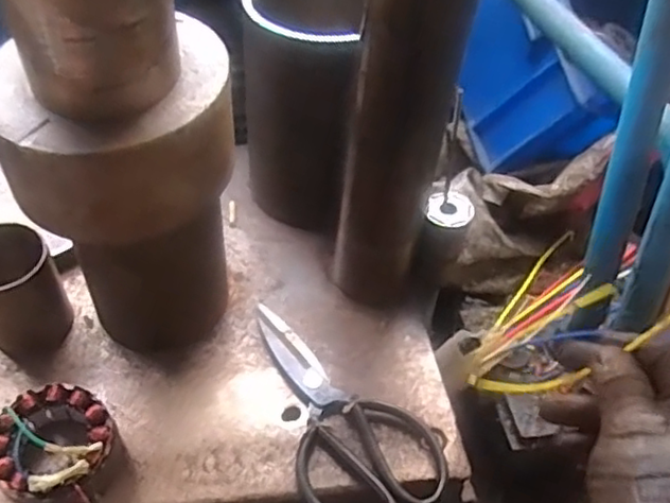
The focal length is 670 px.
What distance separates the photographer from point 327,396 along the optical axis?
1.640 ft

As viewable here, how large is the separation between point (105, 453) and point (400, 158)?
0.280 meters

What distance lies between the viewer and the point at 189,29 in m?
0.431

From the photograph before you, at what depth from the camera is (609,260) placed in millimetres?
582

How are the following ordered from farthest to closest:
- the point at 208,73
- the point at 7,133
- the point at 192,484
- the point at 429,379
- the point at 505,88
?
the point at 505,88, the point at 429,379, the point at 192,484, the point at 208,73, the point at 7,133

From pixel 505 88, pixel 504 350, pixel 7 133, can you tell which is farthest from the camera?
pixel 505 88

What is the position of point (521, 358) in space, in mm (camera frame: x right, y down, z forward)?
(169, 101, 645)

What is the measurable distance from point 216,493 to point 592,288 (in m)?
0.353

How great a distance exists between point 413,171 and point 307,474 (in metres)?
0.221

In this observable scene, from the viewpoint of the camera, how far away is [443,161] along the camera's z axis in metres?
0.790

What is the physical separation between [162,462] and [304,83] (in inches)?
12.33

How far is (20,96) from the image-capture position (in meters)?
0.383

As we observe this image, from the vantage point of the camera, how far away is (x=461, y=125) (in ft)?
2.650

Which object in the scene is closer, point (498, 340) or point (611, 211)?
point (611, 211)

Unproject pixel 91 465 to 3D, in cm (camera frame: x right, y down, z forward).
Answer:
(-16.1, 14.1, 41.5)

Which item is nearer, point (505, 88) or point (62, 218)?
point (62, 218)

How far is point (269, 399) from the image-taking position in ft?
1.645

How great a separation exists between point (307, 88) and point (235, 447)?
11.29 inches

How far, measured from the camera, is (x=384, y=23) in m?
0.407

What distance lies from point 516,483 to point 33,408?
1.387 ft

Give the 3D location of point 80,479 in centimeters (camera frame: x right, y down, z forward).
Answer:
(-16.8, 14.9, 40.9)

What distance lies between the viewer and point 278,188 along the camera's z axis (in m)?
0.628

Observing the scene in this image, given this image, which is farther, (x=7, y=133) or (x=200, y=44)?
(x=200, y=44)
